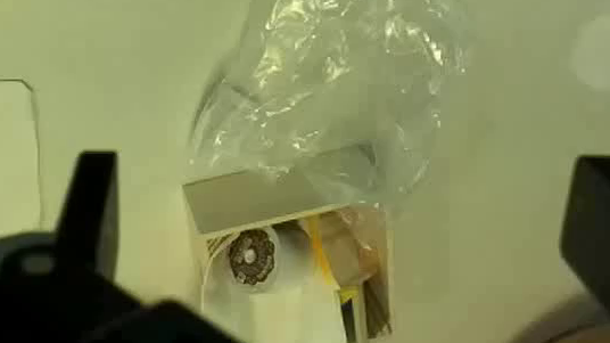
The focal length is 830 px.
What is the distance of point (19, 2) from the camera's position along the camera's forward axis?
1.590ft

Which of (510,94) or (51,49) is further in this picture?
(510,94)

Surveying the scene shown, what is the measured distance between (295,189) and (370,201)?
0.169 feet

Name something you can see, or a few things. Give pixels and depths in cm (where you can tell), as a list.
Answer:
- wooden block (341,250): 58.3 cm
- small open cream box (241,202): 56.6 cm
- crumpled clear plastic bag (336,48)
- white paper roll (285,300): 58.7 cm

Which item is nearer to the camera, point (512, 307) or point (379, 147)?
point (379, 147)

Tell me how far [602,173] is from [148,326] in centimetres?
9.5

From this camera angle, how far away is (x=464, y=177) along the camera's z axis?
66.2cm

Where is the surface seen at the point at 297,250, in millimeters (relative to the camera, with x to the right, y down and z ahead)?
(-6, 51, 563)

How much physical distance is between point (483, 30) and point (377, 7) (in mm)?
88

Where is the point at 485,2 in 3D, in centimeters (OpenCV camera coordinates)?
(12.1, -11.6, 58.6)

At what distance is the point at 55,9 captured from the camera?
1.618ft

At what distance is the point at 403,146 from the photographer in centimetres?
55.3

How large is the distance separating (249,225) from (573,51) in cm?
27.0

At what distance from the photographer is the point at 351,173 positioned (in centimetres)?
56.7

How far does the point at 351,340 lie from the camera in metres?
0.593

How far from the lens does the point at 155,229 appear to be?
60.1 centimetres

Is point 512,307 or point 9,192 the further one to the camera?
point 512,307

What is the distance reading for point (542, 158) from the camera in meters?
0.675
